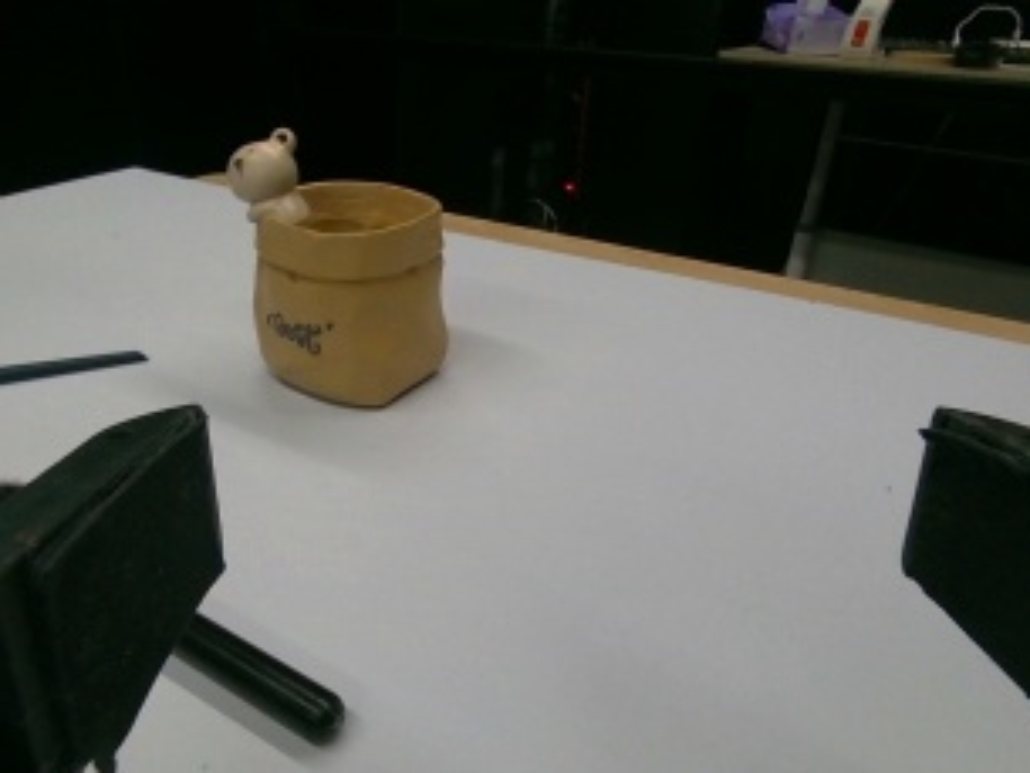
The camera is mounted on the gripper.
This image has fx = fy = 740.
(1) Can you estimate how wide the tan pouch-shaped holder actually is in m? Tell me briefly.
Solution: Looks like 0.08 m.
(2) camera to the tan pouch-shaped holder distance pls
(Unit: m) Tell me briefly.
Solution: About 0.29 m.
